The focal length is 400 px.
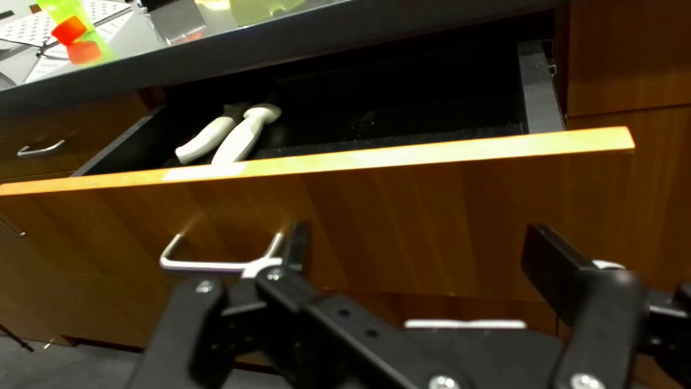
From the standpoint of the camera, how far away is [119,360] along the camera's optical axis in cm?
132.9

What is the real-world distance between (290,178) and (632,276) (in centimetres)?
17.3

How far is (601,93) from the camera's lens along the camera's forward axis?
373 millimetres

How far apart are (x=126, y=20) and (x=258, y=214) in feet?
2.643

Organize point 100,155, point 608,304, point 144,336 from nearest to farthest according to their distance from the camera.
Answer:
1. point 608,304
2. point 100,155
3. point 144,336

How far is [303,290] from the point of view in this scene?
4.18 inches

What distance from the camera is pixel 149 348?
0.084m

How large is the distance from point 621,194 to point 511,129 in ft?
0.546

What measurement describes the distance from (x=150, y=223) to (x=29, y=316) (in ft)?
4.559

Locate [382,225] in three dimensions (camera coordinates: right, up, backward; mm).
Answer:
(22, -19, -244)

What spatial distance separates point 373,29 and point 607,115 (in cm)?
24.1

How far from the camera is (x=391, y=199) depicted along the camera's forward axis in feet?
0.748

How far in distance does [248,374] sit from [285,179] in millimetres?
1041

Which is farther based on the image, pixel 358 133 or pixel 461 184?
pixel 358 133

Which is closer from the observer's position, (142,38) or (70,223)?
(70,223)

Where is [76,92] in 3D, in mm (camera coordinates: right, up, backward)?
(-365, 139, -536)

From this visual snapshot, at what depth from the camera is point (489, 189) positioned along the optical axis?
0.205 meters

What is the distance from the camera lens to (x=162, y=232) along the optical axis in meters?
0.320

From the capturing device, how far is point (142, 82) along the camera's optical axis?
1.608 feet

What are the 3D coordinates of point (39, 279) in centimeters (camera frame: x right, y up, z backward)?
(-82.7, -22.9, -106.8)

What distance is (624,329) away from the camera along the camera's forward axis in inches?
3.43

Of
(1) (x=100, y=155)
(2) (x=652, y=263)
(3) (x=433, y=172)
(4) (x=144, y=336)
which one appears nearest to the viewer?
(3) (x=433, y=172)
